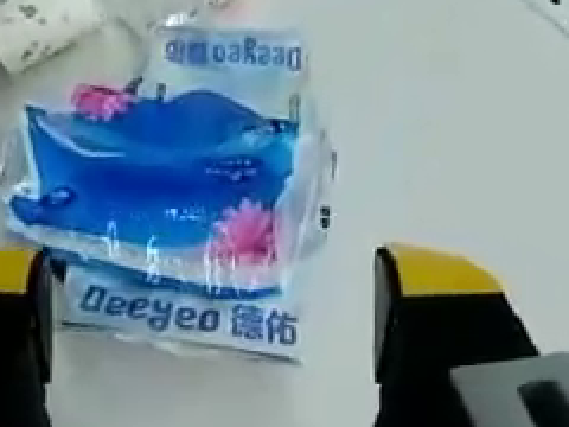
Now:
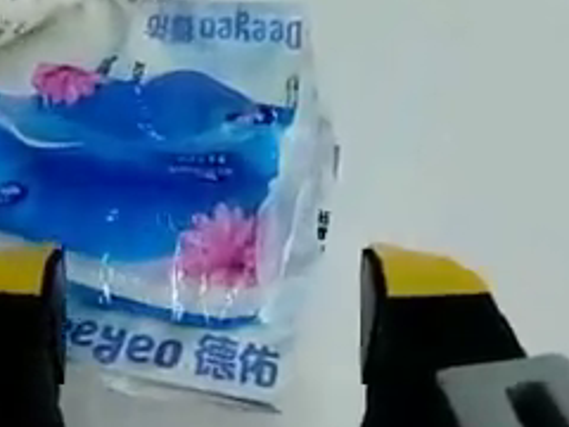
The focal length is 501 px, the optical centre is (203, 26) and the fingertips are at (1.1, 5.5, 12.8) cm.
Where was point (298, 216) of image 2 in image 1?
[308, 208]
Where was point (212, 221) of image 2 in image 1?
[238, 213]
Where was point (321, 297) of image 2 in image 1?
[327, 276]
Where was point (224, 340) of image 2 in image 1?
[252, 308]
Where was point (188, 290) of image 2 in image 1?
[221, 269]
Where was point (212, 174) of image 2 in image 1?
[237, 175]
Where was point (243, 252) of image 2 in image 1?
[264, 238]
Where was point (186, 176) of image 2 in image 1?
[216, 177]
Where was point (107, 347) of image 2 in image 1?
[159, 318]
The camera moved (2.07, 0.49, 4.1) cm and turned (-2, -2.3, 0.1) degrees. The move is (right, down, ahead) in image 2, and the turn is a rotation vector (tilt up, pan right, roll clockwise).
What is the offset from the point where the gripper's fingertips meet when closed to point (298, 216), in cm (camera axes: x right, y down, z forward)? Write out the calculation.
In image 1: (308, 208)
Lens distortion: noticeable, but triangulation still works here
With the camera's turn undone = (308, 208) rotated by (2, 2.3, -0.1) degrees = (328, 190)
Disparity in x = 328 - 298 = 30 px
Pixels from centre = 328 - 203 = 125 px
Depth = (focal length · move right - pixels from centre · move ahead) / disparity = (501 · 2.07 - 125 · 4.1) / 30 = (1037.07 - 512.5) / 30 = 524.57 / 30 = 17.5 cm
Right of the camera ≈ 3.6 cm
Down from the camera ≈ 7.1 cm
Offset = (right, down, depth) - fingertips = (3.6, 7.1, 17.5) - (1.1, 5.5, 12.8) = (2.5, 1.6, 4.7) cm
Would closing now pinch that exact spot? no
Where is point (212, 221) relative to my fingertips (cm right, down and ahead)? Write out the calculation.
In image 1: (238, 213)
Lens distortion: small
With the camera's turn undone = (238, 213) rotated by (2, 2.3, -0.1) degrees = (258, 194)
Disparity in x = 258 - 212 = 46 px
Pixels from centre = 258 - 203 = 55 px
Depth = (focal length · move right - pixels from centre · move ahead) / disparity = (501 · 2.07 - 55 · 4.1) / 46 = (1037.07 - 225.5) / 46 = 811.57 / 46 = 17.6 cm
Right of the camera ≈ 0.3 cm
Down from the camera ≈ 7.3 cm
Offset = (right, down, depth) - fingertips = (0.3, 7.3, 17.6) - (1.1, 5.5, 12.8) = (-0.8, 1.8, 4.8) cm
Would closing now pinch that exact spot? no
